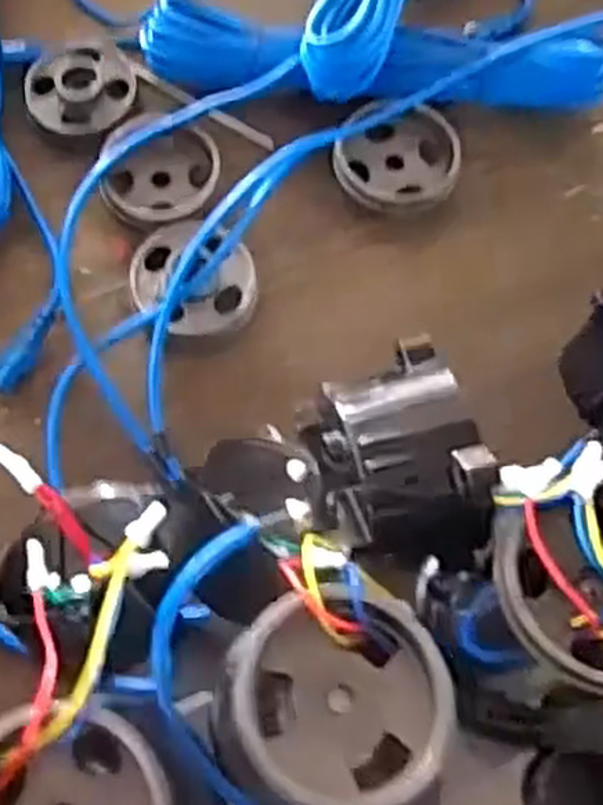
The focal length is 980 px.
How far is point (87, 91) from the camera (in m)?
0.764
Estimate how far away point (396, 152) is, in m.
0.723
